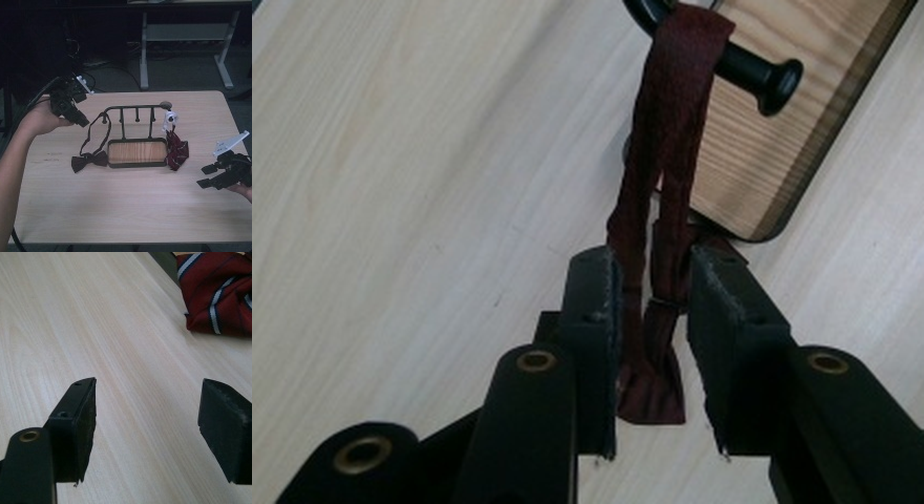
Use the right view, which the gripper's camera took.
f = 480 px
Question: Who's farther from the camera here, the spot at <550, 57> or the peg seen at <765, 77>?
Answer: the spot at <550, 57>

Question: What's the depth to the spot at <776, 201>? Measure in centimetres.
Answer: 27.4 cm

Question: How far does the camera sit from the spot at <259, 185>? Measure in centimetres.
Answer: 32.7 cm

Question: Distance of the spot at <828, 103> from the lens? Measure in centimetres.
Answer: 27.3 cm

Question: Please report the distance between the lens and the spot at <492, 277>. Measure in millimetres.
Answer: 299 mm

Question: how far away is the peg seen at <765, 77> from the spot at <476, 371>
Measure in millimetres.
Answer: 250 mm

